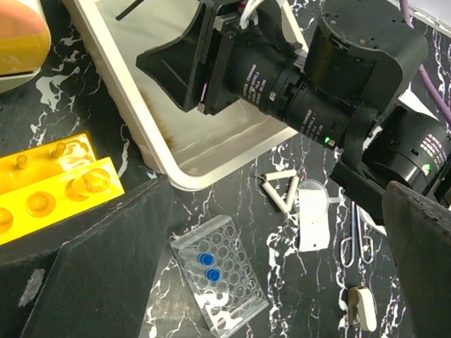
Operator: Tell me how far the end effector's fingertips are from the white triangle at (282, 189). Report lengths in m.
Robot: 0.416 meters away.
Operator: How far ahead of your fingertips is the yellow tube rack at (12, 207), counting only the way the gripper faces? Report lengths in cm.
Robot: Approx. 6.8 centimeters.
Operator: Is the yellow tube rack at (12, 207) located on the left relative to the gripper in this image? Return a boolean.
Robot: true
